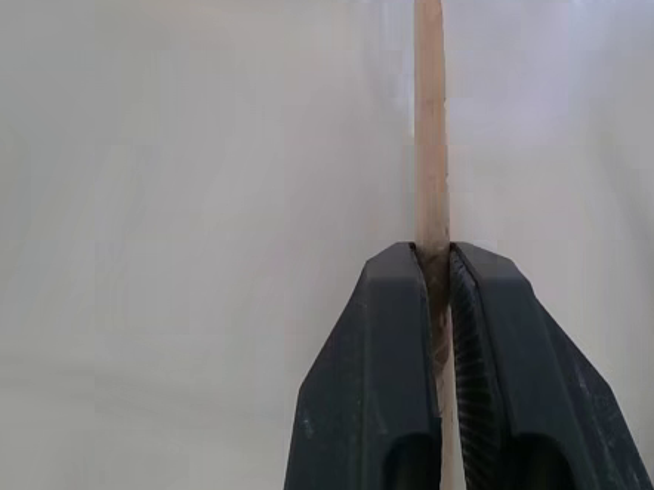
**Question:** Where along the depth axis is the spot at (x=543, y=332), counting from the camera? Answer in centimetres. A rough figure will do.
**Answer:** 7 cm

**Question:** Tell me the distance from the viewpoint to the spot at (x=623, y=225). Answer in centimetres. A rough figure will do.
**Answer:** 30 cm

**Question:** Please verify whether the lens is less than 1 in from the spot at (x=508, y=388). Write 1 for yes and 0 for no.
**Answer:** 0

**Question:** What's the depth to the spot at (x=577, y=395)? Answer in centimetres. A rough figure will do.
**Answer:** 6 cm

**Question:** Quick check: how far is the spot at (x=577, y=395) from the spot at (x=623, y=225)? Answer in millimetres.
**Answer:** 273 mm

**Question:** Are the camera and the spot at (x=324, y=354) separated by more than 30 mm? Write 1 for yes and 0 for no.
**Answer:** 1

